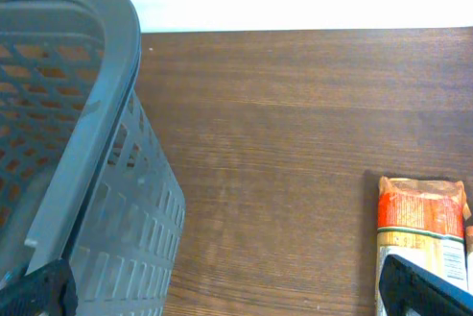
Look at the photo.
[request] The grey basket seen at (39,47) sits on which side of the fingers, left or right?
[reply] Left
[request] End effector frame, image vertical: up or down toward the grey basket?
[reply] Up
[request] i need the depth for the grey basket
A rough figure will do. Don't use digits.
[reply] Twenty-four centimetres
